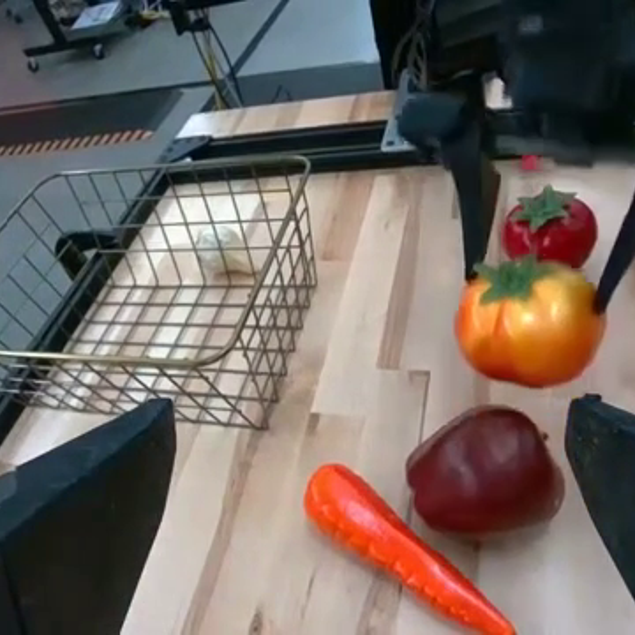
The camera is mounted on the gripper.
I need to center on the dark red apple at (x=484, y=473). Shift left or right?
right
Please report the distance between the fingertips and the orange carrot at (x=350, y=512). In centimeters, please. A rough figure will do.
25
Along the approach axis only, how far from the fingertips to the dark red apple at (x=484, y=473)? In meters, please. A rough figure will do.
0.16
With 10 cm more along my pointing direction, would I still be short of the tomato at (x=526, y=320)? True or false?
True.
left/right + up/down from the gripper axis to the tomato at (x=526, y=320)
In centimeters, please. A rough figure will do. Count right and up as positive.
10, -5
